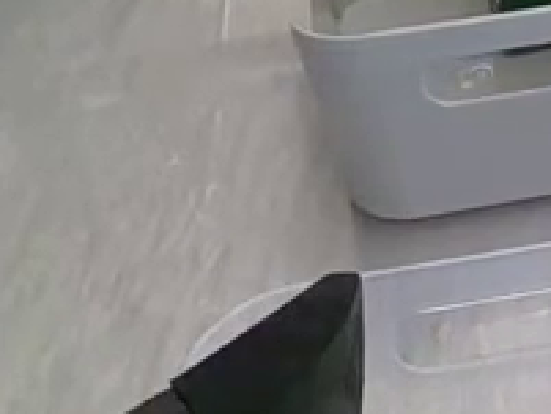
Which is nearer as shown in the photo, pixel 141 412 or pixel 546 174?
pixel 141 412

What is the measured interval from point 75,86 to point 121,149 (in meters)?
0.071

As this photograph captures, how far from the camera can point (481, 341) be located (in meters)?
0.280

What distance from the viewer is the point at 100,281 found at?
34.5 centimetres

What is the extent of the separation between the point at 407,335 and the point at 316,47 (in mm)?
98

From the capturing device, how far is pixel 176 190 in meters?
0.378

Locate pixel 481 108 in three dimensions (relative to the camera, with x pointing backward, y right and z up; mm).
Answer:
(-287, 69, 33)

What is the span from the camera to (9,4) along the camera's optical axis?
55.7cm

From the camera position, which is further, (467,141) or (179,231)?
(179,231)

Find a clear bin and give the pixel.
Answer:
(505,376)

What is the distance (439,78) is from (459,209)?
5.0cm

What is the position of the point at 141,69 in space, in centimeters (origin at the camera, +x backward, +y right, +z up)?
(-46.3, -6.5, 7.0)

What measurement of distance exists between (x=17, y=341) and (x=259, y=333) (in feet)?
0.849

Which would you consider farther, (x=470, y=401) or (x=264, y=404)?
(x=470, y=401)

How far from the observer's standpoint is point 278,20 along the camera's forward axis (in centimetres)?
47.7

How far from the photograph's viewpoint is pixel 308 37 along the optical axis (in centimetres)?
27.8

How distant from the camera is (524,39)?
26.4 cm

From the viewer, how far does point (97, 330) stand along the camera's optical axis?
1.066ft
